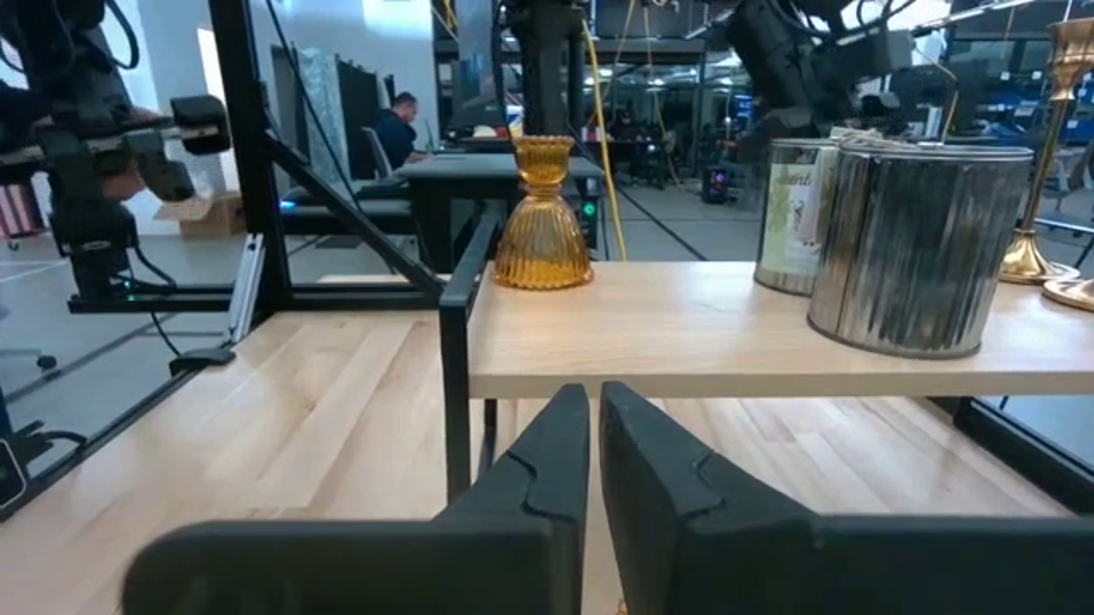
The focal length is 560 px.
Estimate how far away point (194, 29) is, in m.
3.715
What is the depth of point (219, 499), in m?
0.386
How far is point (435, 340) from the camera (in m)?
0.656
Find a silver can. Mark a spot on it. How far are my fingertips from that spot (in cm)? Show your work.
Where the fingertips would meet: pixel (597, 404), depth ≈ 10.9 cm
Silver can: pixel (929, 197), depth ≈ 23.5 cm
Forward = object depth − fingertip depth = 23.5 − 10.9 = 12.6 cm
Right of the fingertips ≈ 15.4 cm
Down from the fingertips ≈ -6.7 cm
Total distance = √(forward² + right² + down²) = √(12.6² + 15.4² + (-6.7)²) = 21.0 cm
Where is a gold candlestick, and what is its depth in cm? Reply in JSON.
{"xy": [1028, 267], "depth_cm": 37.3}
